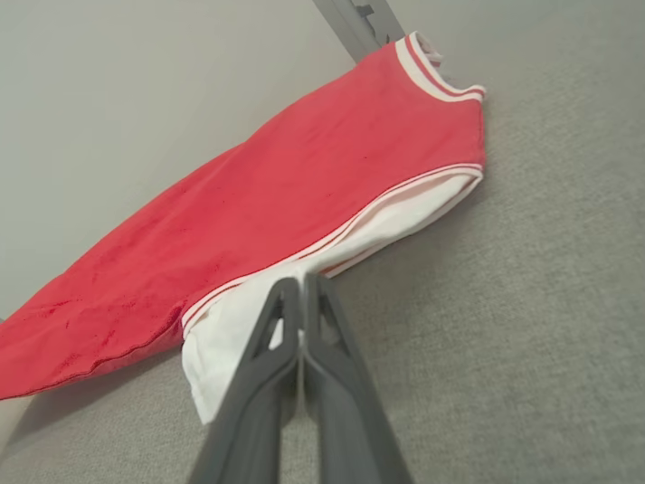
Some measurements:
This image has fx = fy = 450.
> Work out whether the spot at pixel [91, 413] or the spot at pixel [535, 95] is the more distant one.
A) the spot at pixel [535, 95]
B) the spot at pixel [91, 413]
B
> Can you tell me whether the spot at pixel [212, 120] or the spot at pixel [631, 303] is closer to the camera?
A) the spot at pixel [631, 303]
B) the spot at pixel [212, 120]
A
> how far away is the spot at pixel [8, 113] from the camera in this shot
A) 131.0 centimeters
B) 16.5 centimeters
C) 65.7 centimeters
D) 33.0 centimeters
C
